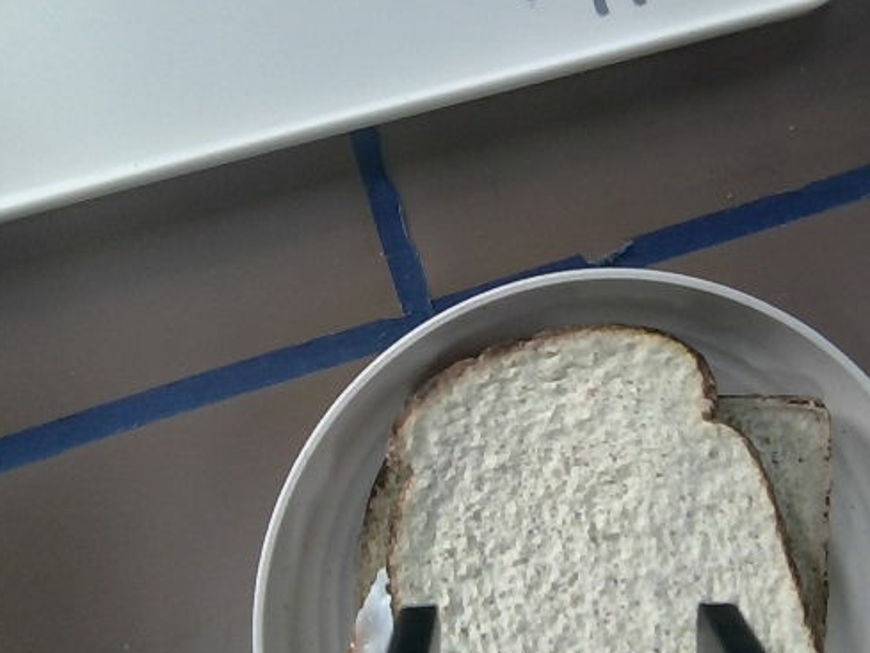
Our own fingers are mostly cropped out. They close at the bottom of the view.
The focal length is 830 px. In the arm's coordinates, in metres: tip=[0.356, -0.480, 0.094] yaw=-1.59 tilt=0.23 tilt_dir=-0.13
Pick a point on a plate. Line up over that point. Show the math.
Plate: pixel (317, 550)
Spot straight below the gripper: (549, 604)
Offset right in the image ≈ -0.063 m
Offset up in the image ≈ 0.011 m
Image right, in the arm's axes = (cos(yaw), sin(yaw)) = (cos(-1.59), sin(-1.59)) = (-0.019, -1.000)
Image up, in the arm's axes = (-sin(yaw), cos(yaw)) = (1.000, -0.019)
Move = offset right * image right + offset up * image up = -0.063 * (-0.019, -1.000) + 0.011 * (1.000, -0.019) = (0.012, 0.063) m
New position = tip + move = (0.356, -0.480) + (0.012, 0.063) = (0.368, -0.417) m
Distance to move = sqrt(0.012^2 + 0.063^2) = 0.064 m
Already lined up (within 0.02 m)? 0.064 >= 0.02, so no
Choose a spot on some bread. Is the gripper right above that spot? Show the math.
Bread: pixel (591, 529)
Spot straight below the gripper: (549, 604)
Offset right in the image ≈ 0.012 m
Offset up in the image ≈ 0.017 m
Image right, in the arm's axes = (cos(yaw), sin(yaw)) = (cos(-1.59), sin(-1.59)) = (-0.019, -1.000)
Image up, in the arm's axes = (-sin(yaw), cos(yaw)) = (1.000, -0.019)
Move = offset right * image right + offset up * image up = 0.012 * (-0.019, -1.000) + 0.017 * (1.000, -0.019) = (0.017, -0.012) m
New position = tip + move = (0.356, -0.480) + (0.017, -0.012) = (0.373, -0.492) m
Distance to move = sqrt(0.017^2 + (-0.012)^2) = 0.021 m
Lined up (within 0.02 m)? 0.021 >= 0.02, so no
